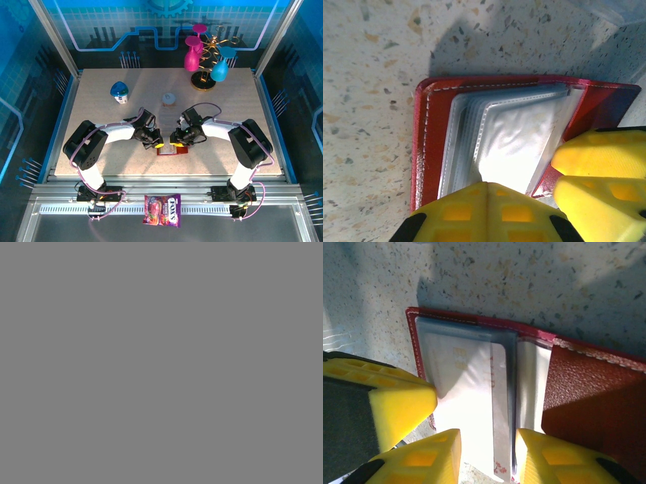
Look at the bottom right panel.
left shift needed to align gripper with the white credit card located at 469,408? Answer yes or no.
Yes

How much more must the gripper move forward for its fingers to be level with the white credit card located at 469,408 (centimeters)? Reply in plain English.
Projected onto the approach axis, the distance from the fingertips to the white credit card located at 469,408 comes to 2.2cm.

